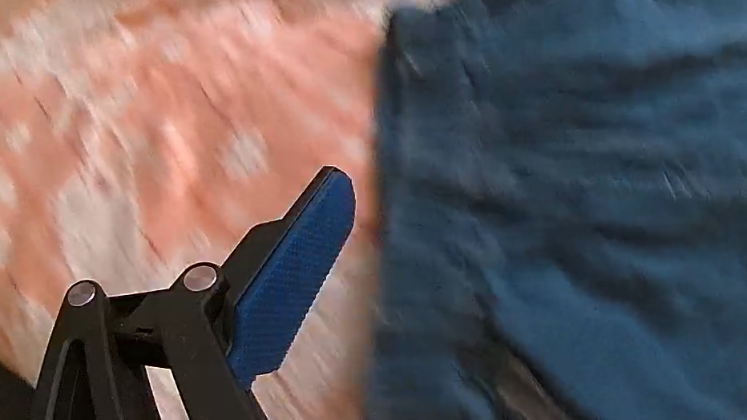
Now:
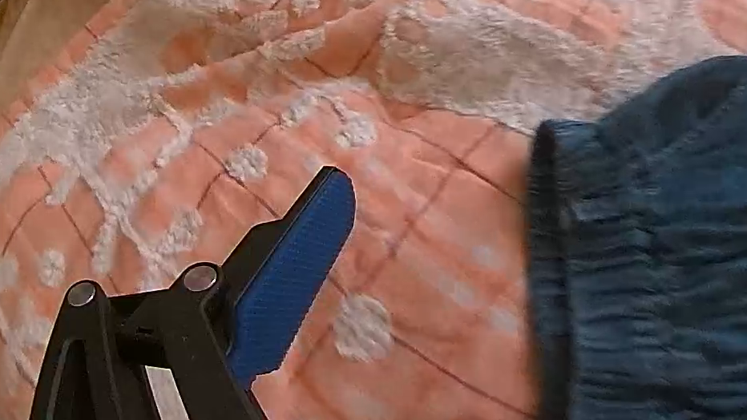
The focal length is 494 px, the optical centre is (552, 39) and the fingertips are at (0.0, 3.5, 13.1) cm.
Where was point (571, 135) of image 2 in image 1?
[413, 16]
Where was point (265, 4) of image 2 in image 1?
out of view
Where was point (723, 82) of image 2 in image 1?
out of view
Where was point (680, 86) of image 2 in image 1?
out of view
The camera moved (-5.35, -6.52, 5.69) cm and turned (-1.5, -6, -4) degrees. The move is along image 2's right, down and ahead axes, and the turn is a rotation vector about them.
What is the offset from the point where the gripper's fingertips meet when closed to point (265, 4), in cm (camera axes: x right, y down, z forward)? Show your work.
Match in image 1: out of view, so can't triangulate
Depth by eye ≈ 22.1 cm
Right of the camera ≈ -14.6 cm
Down from the camera ≈ -1.8 cm
Offset = (right, down, depth) − fingertips = (-14.6, -1.8, 22.1) − (0.0, 3.5, 13.1) = (-14.6, -5.3, 9.0) cm
Would the fingertips close on that exact spot? no
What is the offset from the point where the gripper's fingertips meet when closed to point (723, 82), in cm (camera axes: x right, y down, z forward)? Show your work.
Match in image 1: out of view, so can't triangulate
Depth by eye ≈ 23.7 cm
Right of the camera ≈ 8.6 cm
Down from the camera ≈ 2.2 cm
Offset = (right, down, depth) − fingertips = (8.6, 2.2, 23.7) − (0.0, 3.5, 13.1) = (8.6, -1.3, 10.6) cm
Would the fingertips close on that exact spot? no
